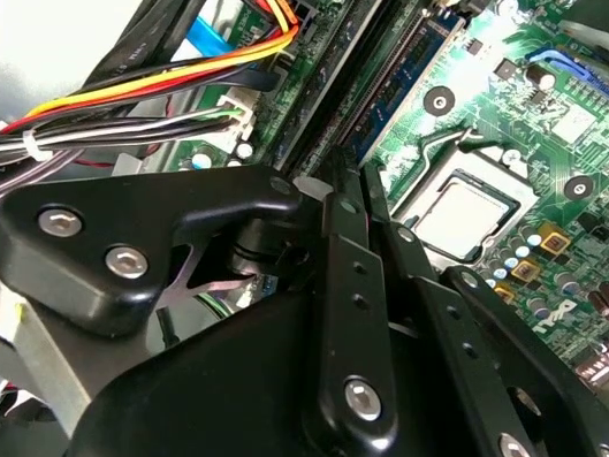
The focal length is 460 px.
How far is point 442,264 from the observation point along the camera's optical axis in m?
0.209

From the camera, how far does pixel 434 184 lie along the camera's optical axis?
18.6 centimetres

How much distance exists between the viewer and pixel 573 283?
0.695 ft

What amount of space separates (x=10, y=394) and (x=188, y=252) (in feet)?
0.453

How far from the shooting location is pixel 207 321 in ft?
0.837

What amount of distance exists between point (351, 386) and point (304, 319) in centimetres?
2.1

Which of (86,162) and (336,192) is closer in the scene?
(336,192)

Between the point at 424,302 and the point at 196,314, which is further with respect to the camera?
the point at 196,314

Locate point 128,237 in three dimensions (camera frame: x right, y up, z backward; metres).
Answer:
(-0.030, -0.002, -0.080)

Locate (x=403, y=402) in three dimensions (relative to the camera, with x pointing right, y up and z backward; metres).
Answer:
(0.017, -0.030, -0.079)

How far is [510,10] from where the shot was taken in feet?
0.498

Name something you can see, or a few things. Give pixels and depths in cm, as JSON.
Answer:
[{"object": "thin dark stick", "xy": [334, 67], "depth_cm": 14.2}]

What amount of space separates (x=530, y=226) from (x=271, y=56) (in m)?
0.135

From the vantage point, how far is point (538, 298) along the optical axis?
0.736 ft

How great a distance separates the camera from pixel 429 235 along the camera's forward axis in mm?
200

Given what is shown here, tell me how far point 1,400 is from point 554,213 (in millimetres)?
243

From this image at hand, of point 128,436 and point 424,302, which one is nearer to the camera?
point 128,436

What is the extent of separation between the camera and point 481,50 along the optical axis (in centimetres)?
16.0
